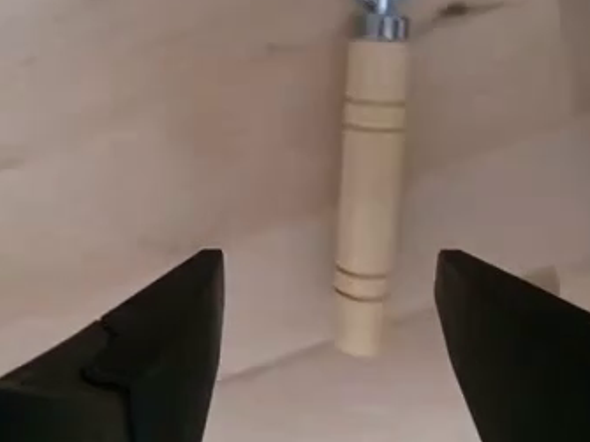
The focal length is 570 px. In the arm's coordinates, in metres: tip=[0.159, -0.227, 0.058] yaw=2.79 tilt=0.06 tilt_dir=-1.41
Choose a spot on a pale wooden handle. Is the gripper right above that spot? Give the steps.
Pale wooden handle: pixel (368, 185)
Going straight down, the gripper lands at: (323, 175)
Error right in the image ≈ 0.012 m
Error up in the image ≈ 0.001 m
Image right, in the arm's axes = (cos(yaw), sin(yaw)) = (cos(2.79), sin(2.79)) = (-0.939, 0.344)
Image up, in the arm's axes = (-sin(yaw), cos(yaw)) = (-0.344, -0.939)
Move = error right · image right + error up · image up = 0.012 · (-0.939, 0.344) + 0.001 · (-0.344, -0.939) = (-0.012, 0.003) m
Target = tip + move = (0.159, -0.227) + (-0.012, 0.003) = (0.147, -0.224) m
Distance to move = √((-0.012)² + 0.003²) = 0.012 m
Lined up (within 0.02 m)? 0.012 < 0.02, so yes
